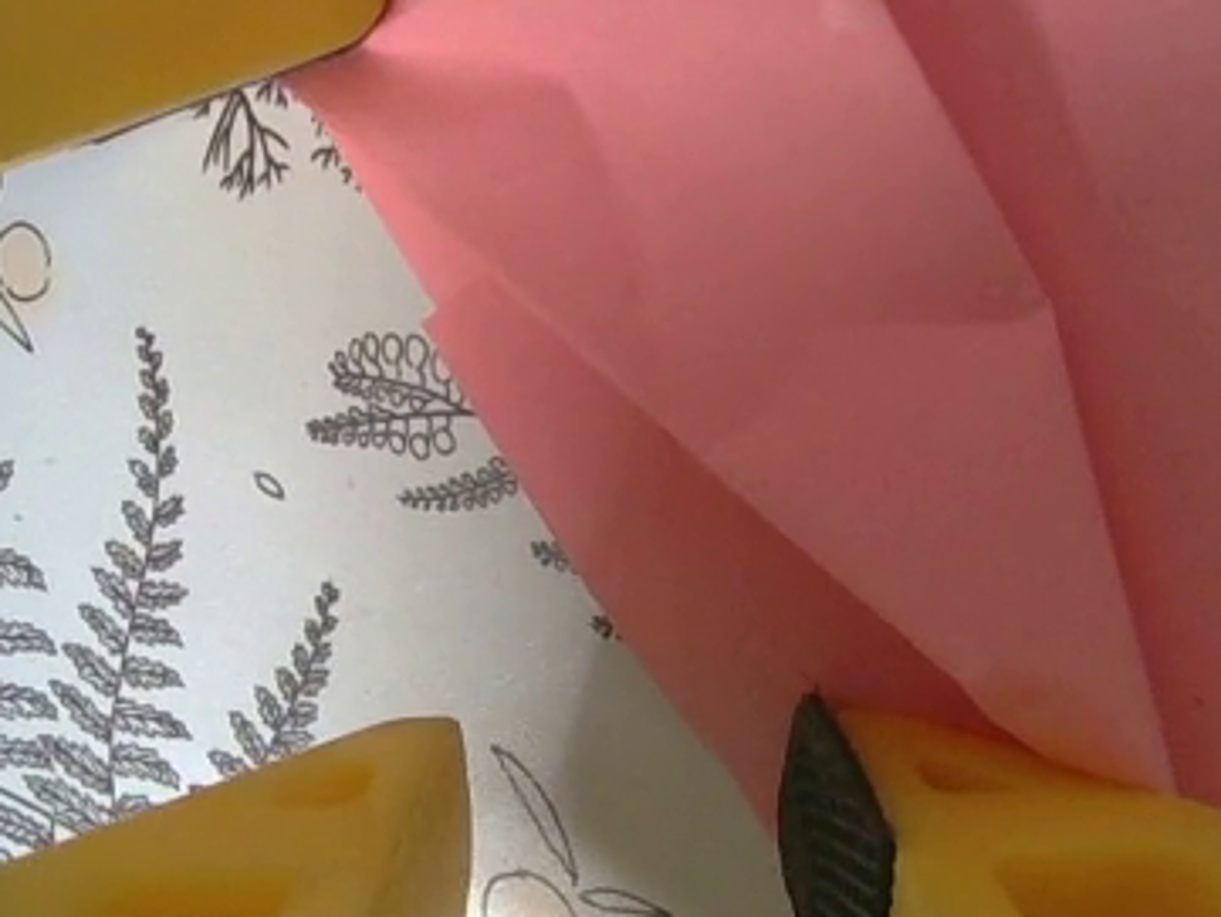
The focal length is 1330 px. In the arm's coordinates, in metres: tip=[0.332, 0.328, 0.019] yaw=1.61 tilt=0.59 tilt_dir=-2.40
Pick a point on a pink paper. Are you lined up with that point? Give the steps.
Pink paper: at (904, 103)
Where the gripper would land: (678, 746)
Error right in the image ≈ 0.019 m
Error up in the image ≈ 0.046 m
Image right, in the arm's axes = (cos(yaw), sin(yaw)) = (cos(1.61), sin(1.61)) = (-0.039, 0.999)
Image up, in the arm's axes = (-sin(yaw), cos(yaw)) = (-0.999, -0.039)
Move = error right × image right + error up × image up = 0.019 × (-0.039, 0.999) + 0.046 × (-0.999, -0.039) = (-0.047, 0.017) m
Target = tip + move = (0.332, 0.328) + (-0.047, 0.017) = (0.285, 0.345) m
Length of the move = √((-0.047)² + 0.017²) = 0.050 m
Lined up (within 0.02 m)? 0.050 ≥ 0.02, so no
